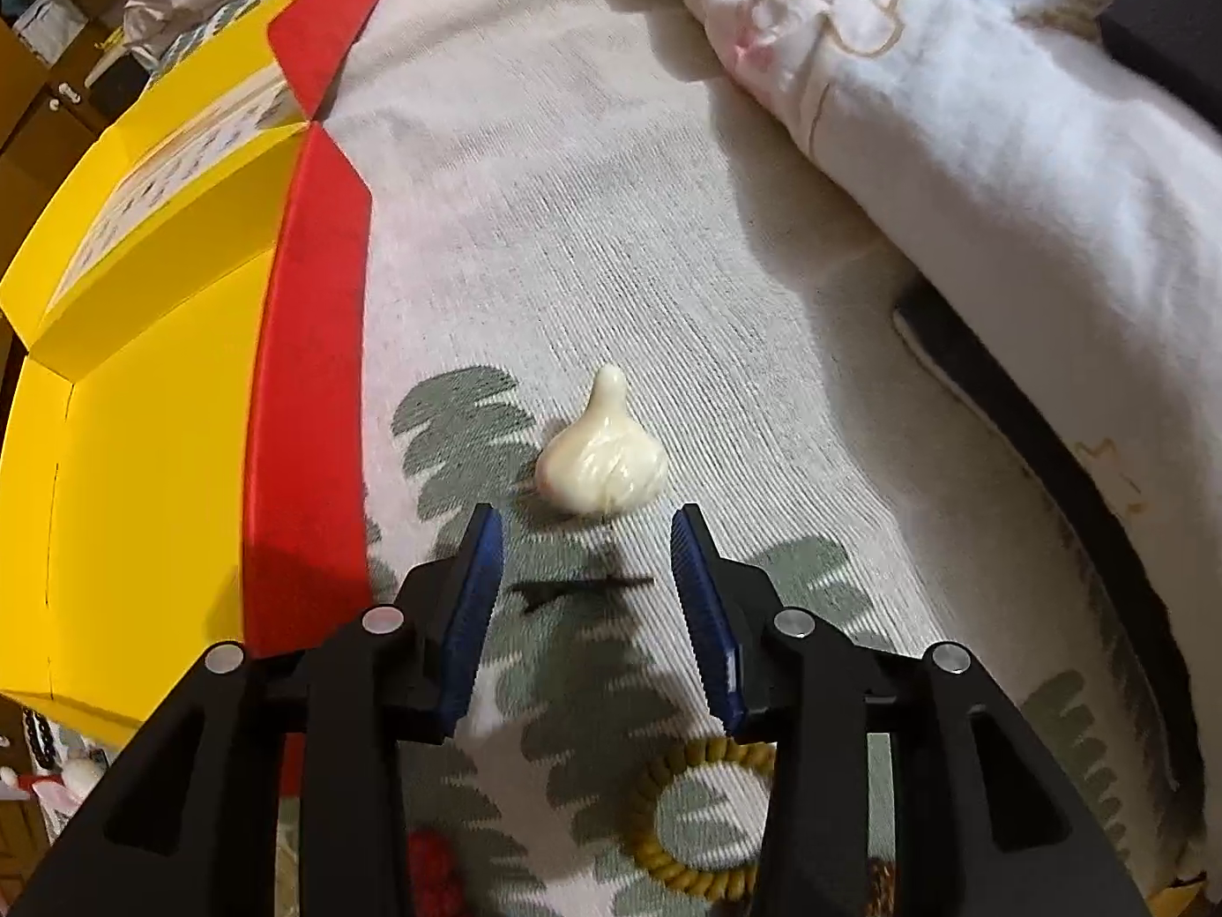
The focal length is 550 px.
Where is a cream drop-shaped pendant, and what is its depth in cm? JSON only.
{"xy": [605, 458], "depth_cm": 13.6}
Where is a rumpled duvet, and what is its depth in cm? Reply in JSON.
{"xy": [988, 109], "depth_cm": 11.0}
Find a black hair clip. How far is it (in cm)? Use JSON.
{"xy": [583, 587], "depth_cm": 15.2}
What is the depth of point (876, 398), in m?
0.162
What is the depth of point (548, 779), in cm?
13.2
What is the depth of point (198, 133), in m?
0.298
